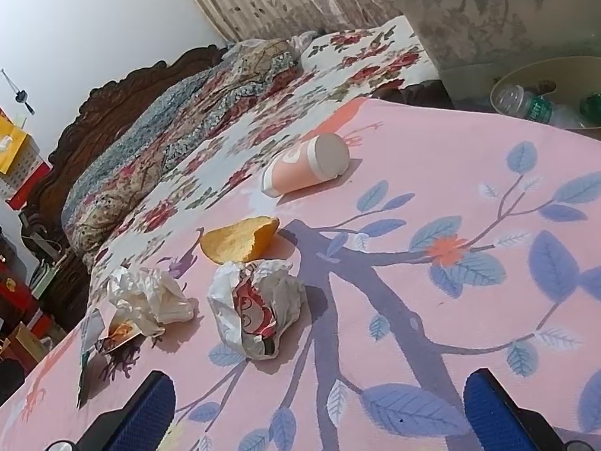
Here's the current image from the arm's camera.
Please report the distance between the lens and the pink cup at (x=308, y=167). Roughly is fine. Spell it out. Three hundred sixty-four millimetres
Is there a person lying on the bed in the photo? No, nobody is visible.
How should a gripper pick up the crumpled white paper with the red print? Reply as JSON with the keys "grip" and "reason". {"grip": "close gently around its sides", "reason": "crumpled paper is light and squashes easily"}
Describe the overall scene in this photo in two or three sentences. A pink surface printed with a tree and blue-purple leaves holds crumpled papers, a curved orange piece that looks like peel, and a cup lying on its side. Behind it is a bed with floral bedding and a carved dark wooden headboard. Gripper fingers show at the bottom edge, and a bin with plastic bottles is at the upper right.
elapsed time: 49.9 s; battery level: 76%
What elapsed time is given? The elapsed time is 49.9 s.
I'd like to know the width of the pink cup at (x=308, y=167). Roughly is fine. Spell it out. Forty-seven millimetres
